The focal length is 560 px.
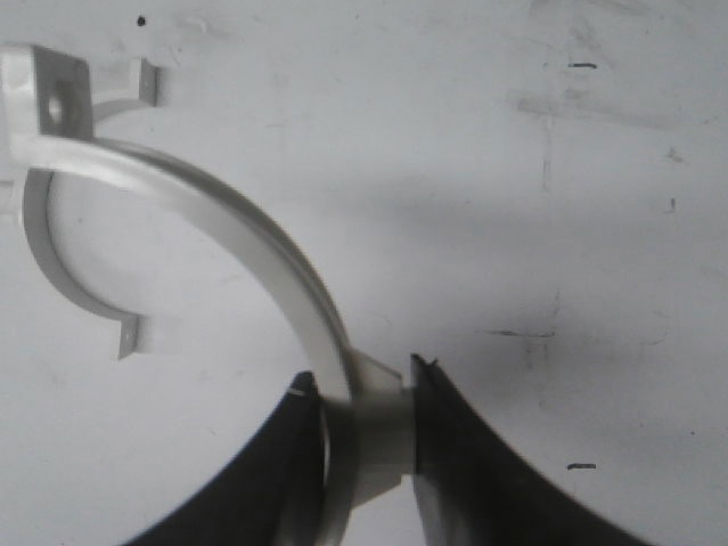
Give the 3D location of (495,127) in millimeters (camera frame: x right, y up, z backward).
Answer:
(70, 78, -299)

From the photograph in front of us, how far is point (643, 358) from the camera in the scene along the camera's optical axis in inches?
12.06

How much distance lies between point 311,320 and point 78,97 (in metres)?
0.062

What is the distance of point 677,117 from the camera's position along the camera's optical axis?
29.7cm

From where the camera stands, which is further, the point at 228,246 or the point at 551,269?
the point at 551,269

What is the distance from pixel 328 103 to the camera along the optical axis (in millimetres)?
298

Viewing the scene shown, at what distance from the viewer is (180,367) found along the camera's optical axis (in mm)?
308

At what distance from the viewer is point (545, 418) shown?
0.309m

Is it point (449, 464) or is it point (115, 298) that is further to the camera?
point (115, 298)

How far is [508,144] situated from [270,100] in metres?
0.129

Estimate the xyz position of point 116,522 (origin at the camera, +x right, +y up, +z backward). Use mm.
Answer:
(-136, -137, -314)

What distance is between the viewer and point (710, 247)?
0.302m

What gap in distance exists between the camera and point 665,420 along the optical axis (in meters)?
0.309

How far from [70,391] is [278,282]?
263mm

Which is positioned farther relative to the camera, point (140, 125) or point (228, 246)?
point (140, 125)

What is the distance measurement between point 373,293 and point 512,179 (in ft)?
0.316

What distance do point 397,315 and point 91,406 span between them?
17.4 cm

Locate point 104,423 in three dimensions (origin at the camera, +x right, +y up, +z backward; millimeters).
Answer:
(-142, -82, -311)

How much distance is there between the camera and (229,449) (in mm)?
311

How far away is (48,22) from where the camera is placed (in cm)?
29.5

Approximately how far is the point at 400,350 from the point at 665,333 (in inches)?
5.60
